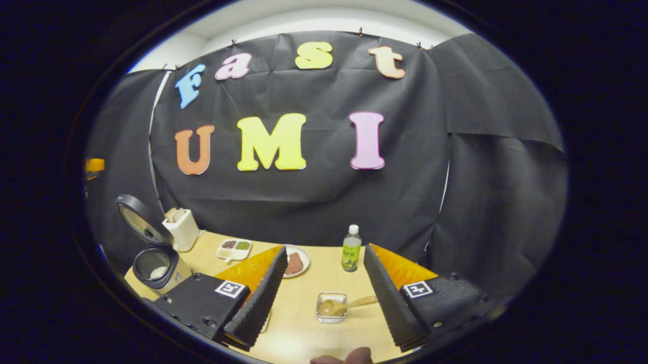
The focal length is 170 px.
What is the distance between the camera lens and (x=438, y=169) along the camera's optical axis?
701 millimetres

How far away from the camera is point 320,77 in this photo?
65.1 cm

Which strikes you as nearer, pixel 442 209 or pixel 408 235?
pixel 442 209

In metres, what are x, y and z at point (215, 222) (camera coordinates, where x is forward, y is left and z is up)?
(0.818, 0.673, -0.259)

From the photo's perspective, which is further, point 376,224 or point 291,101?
point 376,224

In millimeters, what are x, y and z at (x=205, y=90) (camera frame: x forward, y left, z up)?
(589, 694, 629)

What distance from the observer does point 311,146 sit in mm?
760

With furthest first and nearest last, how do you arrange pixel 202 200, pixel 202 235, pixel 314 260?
pixel 202 200 > pixel 202 235 > pixel 314 260

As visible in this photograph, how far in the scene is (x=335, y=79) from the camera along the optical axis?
2.160 ft

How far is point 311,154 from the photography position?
2.520 ft

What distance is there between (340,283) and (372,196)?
19.38 inches

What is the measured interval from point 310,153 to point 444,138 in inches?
28.64

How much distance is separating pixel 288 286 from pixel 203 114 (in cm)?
104.3

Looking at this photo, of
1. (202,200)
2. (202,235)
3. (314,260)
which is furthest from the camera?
(202,200)

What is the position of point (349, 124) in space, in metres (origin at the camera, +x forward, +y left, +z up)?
(0.725, -0.120, 0.332)

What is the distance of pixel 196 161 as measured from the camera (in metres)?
0.711

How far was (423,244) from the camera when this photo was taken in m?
0.800

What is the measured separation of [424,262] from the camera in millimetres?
791

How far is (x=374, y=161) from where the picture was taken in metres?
0.750

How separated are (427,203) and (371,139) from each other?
483 mm

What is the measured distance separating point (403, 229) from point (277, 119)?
934 millimetres

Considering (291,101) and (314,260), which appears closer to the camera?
(314,260)

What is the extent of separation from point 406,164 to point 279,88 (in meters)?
0.776
